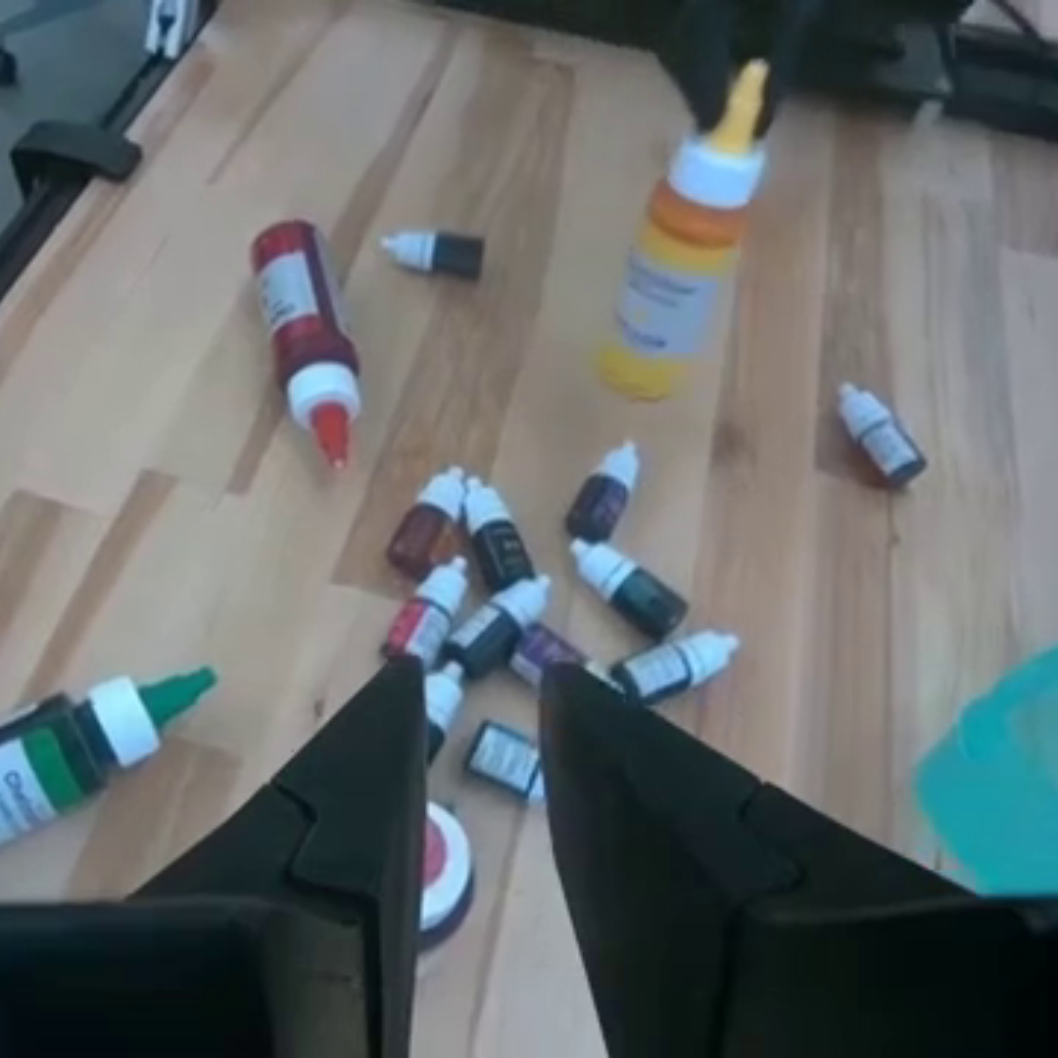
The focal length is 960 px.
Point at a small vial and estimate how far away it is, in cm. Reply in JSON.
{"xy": [633, 589], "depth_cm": 34.8}
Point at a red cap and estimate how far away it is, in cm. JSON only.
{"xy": [324, 415], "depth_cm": 37.4}
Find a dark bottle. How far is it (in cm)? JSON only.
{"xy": [595, 515], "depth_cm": 36.6}
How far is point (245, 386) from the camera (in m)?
0.409
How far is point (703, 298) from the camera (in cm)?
32.8
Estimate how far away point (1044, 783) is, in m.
0.270
